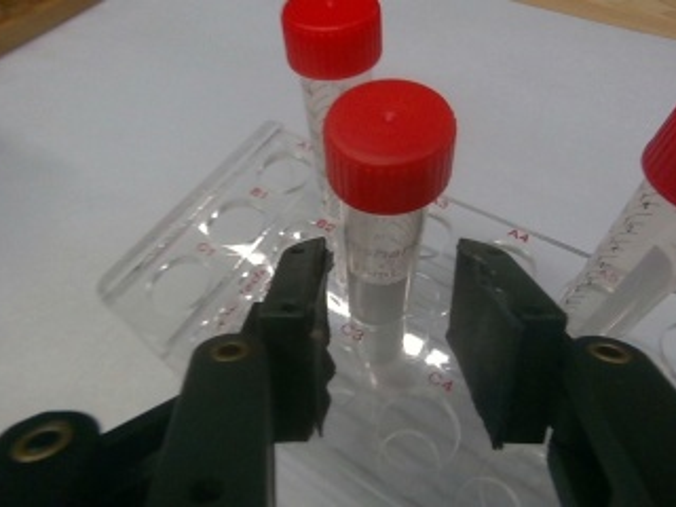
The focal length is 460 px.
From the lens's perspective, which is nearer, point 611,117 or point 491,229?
point 491,229

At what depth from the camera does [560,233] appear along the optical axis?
0.683ft

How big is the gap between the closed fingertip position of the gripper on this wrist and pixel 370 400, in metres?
0.072

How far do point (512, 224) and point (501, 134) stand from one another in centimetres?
6.6

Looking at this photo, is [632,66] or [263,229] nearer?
[263,229]

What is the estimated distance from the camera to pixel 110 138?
0.883 feet

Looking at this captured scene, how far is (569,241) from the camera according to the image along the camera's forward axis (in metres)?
0.205

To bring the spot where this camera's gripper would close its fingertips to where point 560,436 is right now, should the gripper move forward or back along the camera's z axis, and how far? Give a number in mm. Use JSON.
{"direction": "back", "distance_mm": 42}

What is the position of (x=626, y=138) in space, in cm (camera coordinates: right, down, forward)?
(15.2, -6.1, 23.8)

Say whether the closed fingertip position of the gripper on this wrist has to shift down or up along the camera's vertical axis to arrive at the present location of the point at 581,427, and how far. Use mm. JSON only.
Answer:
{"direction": "down", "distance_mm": 18}

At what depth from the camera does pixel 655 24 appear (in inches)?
12.89

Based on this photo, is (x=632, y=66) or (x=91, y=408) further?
(x=632, y=66)

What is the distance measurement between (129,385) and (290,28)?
15.2 cm

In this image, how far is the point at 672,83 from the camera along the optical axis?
0.854 feet

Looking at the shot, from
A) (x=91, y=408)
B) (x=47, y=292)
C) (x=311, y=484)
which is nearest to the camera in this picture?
(x=311, y=484)

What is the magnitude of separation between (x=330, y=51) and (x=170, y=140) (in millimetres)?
200

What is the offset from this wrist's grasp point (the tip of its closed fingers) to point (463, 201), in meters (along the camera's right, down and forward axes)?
(0.050, -0.032, 0.110)

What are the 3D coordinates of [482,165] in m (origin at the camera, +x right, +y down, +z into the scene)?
(0.075, -0.045, 0.236)

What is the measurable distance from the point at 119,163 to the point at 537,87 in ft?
0.801

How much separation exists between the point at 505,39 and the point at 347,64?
25.3 centimetres

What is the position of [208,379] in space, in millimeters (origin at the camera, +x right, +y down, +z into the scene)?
(-18, 17, 64)

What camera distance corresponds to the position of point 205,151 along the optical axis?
0.257 m

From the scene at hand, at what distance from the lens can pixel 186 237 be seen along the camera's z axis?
0.432ft

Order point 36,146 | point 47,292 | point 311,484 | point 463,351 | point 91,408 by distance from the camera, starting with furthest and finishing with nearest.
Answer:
1. point 36,146
2. point 47,292
3. point 91,408
4. point 311,484
5. point 463,351

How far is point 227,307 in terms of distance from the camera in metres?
0.121

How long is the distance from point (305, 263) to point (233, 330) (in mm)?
38

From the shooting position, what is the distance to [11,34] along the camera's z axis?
324mm
